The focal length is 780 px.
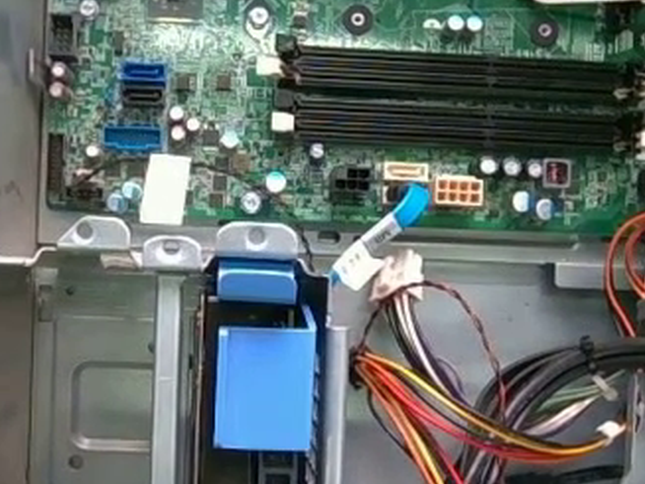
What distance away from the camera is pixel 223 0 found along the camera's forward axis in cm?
30.5

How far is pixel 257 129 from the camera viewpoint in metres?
0.304

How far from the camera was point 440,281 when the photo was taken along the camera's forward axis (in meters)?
0.323

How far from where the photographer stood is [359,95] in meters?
0.307

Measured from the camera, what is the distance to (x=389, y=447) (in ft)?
1.050

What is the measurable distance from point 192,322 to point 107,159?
0.146 m

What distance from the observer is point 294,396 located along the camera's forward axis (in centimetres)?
16.5

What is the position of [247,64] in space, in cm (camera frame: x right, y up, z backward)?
(-2.9, 6.9, -30.5)

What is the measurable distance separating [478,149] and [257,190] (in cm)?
8.7

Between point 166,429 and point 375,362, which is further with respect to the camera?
point 375,362

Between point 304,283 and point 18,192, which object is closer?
point 304,283

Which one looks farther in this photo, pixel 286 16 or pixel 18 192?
pixel 286 16

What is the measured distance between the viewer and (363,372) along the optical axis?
0.279 meters

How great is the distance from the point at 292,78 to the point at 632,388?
0.541ft

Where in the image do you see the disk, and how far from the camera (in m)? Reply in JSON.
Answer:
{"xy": [267, 386], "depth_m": 0.163}

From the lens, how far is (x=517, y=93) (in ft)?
1.024

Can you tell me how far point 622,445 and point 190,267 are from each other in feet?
0.755

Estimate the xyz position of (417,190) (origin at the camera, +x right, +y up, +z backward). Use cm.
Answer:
(3.1, 1.7, -26.7)
